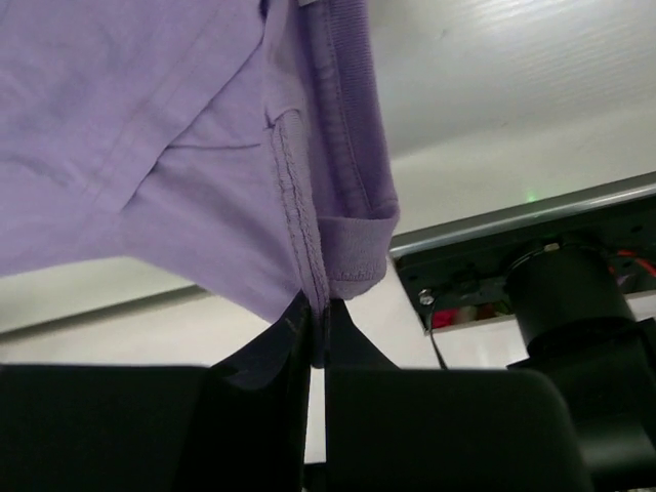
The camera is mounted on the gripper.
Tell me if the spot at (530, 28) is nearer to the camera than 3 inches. Nope
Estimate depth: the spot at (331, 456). 1.2 inches
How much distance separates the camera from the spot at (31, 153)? 8.3 inches
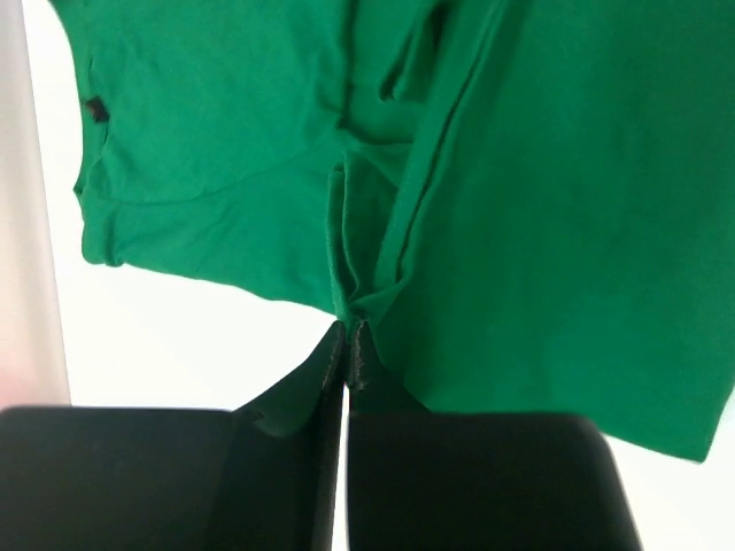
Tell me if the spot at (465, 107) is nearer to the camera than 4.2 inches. Nope
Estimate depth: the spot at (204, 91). 10.7 inches
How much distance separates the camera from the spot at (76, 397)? 17.8 inches
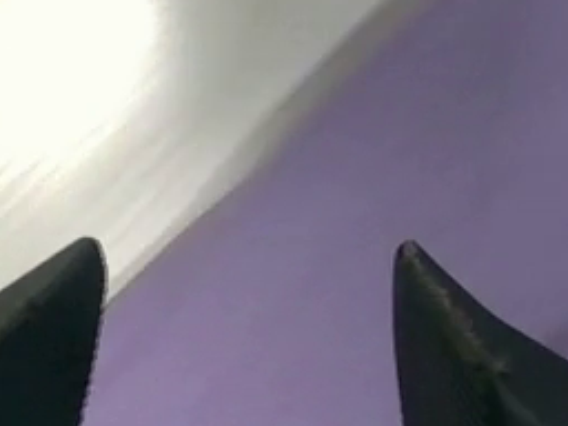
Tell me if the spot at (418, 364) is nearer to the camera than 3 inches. Nope
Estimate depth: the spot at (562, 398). 3.3 inches
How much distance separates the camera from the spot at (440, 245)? 9.1 inches
